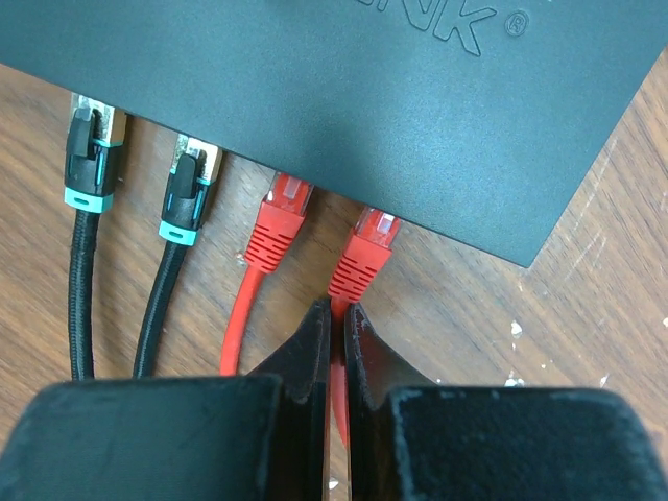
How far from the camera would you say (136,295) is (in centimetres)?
14.9

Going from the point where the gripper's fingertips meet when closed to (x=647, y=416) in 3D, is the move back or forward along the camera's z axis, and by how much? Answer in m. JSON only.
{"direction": "forward", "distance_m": 0.022}

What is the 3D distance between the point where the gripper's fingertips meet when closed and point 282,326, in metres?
0.023

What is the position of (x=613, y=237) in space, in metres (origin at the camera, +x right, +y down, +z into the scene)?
(0.094, -0.007, 0.141)

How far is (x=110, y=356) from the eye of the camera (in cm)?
15.9

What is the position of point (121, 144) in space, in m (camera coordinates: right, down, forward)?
(-0.069, -0.035, 0.127)

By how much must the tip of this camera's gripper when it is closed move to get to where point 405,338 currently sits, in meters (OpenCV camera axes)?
(0.025, 0.013, 0.007)

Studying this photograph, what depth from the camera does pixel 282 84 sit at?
0.103m

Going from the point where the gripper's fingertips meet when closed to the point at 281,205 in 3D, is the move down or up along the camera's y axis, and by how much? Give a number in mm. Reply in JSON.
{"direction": "up", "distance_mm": 34}

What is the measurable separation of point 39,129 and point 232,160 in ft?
0.200

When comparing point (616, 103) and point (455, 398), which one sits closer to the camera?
point (455, 398)

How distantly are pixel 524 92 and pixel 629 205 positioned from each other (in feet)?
0.214

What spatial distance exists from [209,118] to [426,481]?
3.99 inches

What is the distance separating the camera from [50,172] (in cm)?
13.3

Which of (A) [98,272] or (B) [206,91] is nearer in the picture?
(B) [206,91]

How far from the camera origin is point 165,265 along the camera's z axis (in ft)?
0.445

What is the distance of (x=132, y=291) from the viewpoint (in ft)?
0.488

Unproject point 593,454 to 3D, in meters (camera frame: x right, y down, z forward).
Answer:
(0.019, 0.015, 0.031)

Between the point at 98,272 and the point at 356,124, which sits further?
the point at 98,272

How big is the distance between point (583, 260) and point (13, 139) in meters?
0.195

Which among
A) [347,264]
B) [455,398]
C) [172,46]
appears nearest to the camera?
[455,398]

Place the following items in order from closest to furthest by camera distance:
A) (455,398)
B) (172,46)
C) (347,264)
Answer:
1. (455,398)
2. (172,46)
3. (347,264)

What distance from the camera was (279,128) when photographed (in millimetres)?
107

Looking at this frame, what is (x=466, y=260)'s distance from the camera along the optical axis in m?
0.145

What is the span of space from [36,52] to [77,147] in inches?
1.03

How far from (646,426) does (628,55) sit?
0.503 ft

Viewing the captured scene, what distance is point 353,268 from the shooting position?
5.12 inches
